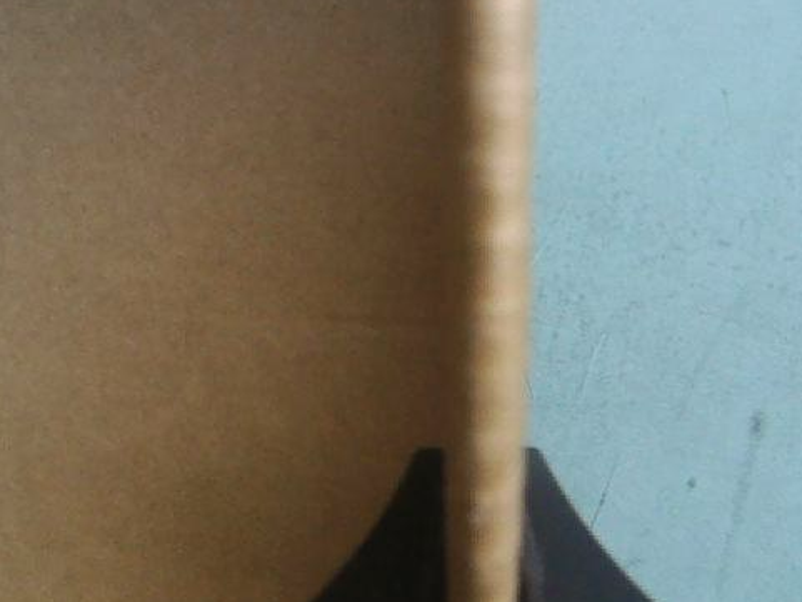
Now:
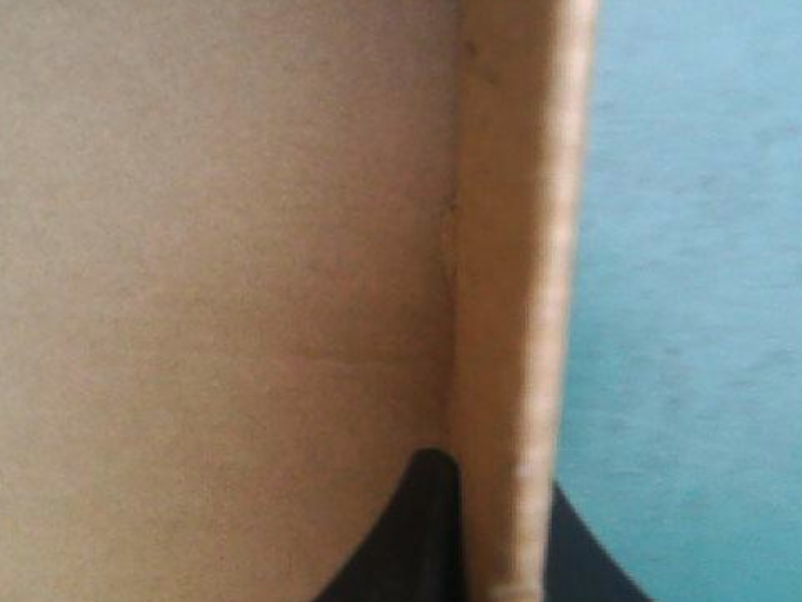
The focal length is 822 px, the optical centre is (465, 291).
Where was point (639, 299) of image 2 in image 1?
[564, 269]
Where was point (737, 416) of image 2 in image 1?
[618, 334]
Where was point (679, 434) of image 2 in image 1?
[587, 342]
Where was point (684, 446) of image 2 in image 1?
[590, 348]
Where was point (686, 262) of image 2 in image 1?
[587, 253]
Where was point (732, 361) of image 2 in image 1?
[614, 305]
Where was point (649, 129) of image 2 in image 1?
[566, 187]
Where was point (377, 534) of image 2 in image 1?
on the gripper
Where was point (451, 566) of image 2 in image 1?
on the gripper
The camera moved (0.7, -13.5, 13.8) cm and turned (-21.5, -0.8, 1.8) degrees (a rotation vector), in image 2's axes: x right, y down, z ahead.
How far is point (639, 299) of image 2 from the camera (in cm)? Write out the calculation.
In image 1: (564, 269)
Lens distortion: small
Corrected for the turn = (564, 269) rotated by (21.5, 0.8, -1.8) degrees = (579, -63)
Shift in y = -63 - 299 = -362 px
Pixels from centre = -63 - 291 = -354 px
Depth = (focal length * move down - pixels from centre * move ahead) / shift = (822 * (-13.5) - (-354) * 13.8) / (-362) = (-11097 - (-4885.2)) / (-362) = -6211.8 / (-362) = 17.2 cm
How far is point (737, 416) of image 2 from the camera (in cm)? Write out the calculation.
In image 1: (618, 334)
Lens distortion: small
Corrected for the turn = (618, 334) rotated by (21.5, 0.8, -1.8) degrees = (635, 10)
Shift in y = 10 - 416 = -406 px
Pixels from centre = 10 - 291 = -281 px
Depth = (focal length * move down - pixels from centre * move ahead) / shift = (822 * (-13.5) - (-281) * 13.8) / (-406) = (-11097 - (-3877.8)) / (-406) = -7219.2 / (-406) = 17.8 cm
